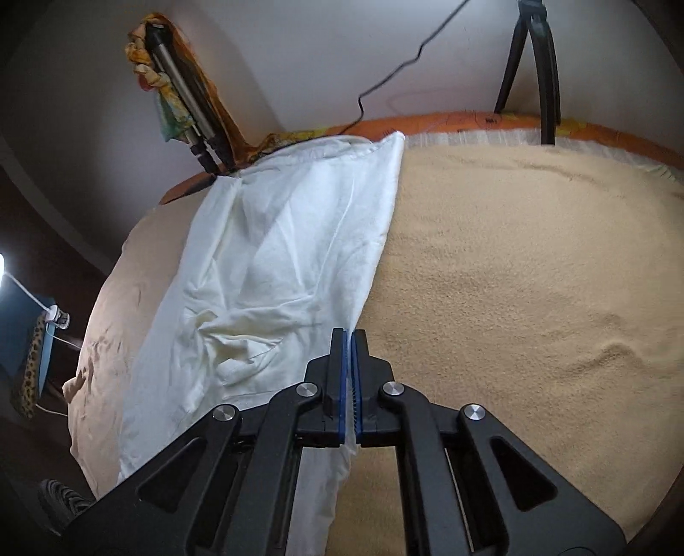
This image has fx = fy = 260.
**Question:** Distance of pixel (381, 349) from the lens in metres?
**Answer:** 0.162 m

**Question:** Depth of pixel (143, 136) from the viewer in metres?
**Answer:** 0.396 m

**Question:** I want to know how far pixel (238, 181) is from the camera. (Unit: metres)
**Answer:** 0.299 m

**Question:** Tell me the distance from the camera to pixel (131, 368). (Unit: metres)
**Answer:** 0.220 m

**Question:** Compute the norm of the vector from pixel (143, 136) to pixel (381, 349). (Unit: metres)
**Answer:** 0.623 m

**Question:** Please determine how far apart pixel (445, 88) and pixel (238, 181) are. (Unit: metres)
**Answer:** 0.307 m

**Question:** Which is the more faraway one, pixel (260, 317) or pixel (445, 88)?
**Answer:** pixel (445, 88)

